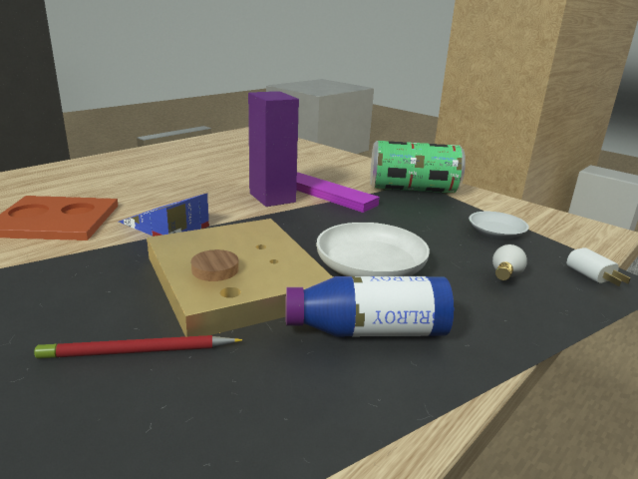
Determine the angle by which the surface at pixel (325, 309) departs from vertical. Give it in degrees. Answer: 23 deg
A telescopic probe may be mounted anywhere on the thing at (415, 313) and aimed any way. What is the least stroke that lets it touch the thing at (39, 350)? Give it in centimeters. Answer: 3.5 cm
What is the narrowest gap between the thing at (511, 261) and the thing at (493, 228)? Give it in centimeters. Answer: 6.3 cm
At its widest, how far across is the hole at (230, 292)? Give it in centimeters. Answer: 1.7 cm
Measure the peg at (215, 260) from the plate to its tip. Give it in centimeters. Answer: 1.0 cm
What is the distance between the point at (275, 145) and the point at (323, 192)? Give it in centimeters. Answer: 9.7 cm
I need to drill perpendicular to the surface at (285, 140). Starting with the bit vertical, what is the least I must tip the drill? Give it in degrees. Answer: 90 deg
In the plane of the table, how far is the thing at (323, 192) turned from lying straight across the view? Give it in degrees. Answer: 39 deg
